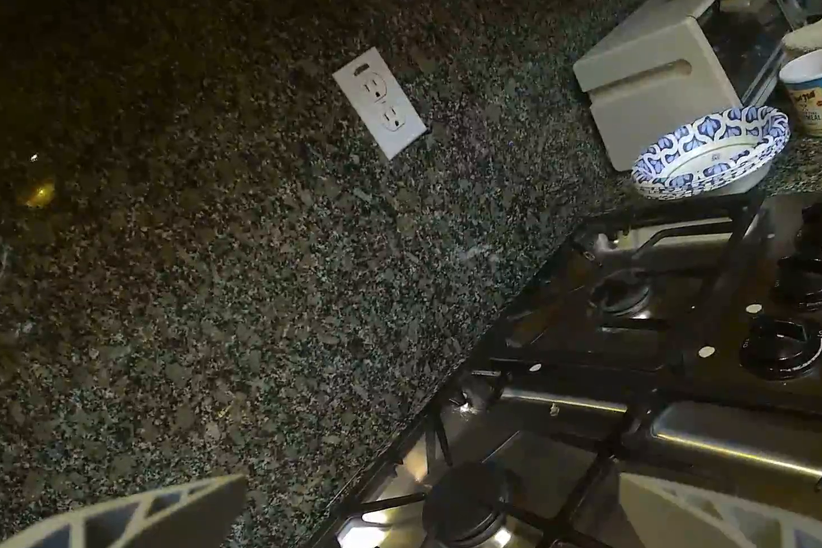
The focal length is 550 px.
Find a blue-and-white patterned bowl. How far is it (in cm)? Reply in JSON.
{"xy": [668, 179], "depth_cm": 59.4}
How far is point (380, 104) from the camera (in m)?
0.618
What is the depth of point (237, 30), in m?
0.520
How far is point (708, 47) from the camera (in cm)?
63.5
